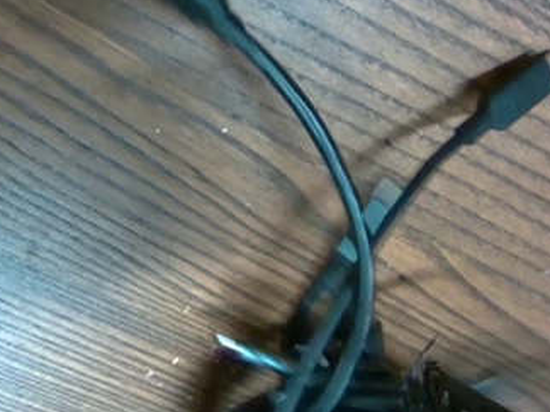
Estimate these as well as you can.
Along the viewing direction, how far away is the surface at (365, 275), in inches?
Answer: Somewhere near 7.7 in.
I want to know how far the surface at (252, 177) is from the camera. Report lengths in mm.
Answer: About 171 mm.
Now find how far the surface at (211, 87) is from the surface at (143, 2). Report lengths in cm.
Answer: ~3.0 cm
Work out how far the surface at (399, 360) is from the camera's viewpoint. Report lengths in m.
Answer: Estimated at 0.223 m.
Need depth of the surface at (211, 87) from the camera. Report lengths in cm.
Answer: Its depth is about 15.4 cm.
